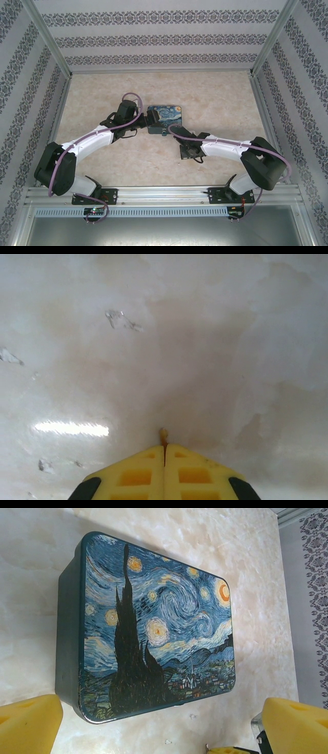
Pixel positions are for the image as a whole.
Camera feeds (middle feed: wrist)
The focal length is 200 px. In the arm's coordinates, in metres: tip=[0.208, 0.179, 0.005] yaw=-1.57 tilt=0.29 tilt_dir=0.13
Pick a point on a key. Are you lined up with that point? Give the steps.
Key: at (163, 434)
Spot straight below the gripper: (165, 455)
Error right in the image ≈ -0.001 m
Error up in the image ≈ 0.011 m
Image right, in the arm's axes = (cos(yaw), sin(yaw)) = (cos(-1.57), sin(-1.57)) = (0.001, -1.000)
Image up, in the arm's axes = (-sin(yaw), cos(yaw)) = (1.000, 0.001)
Move = error right × image right + error up × image up = -0.001 × (0.001, -1.000) + 0.011 × (1.000, 0.001) = (0.011, 0.001) m
New position = tip + move = (0.208, 0.179) + (0.011, 0.001) = (0.219, 0.180) m
Distance to move = √(0.011² + 0.001²) = 0.011 m
Lined up (within 0.02 m)? 0.011 < 0.02, so yes
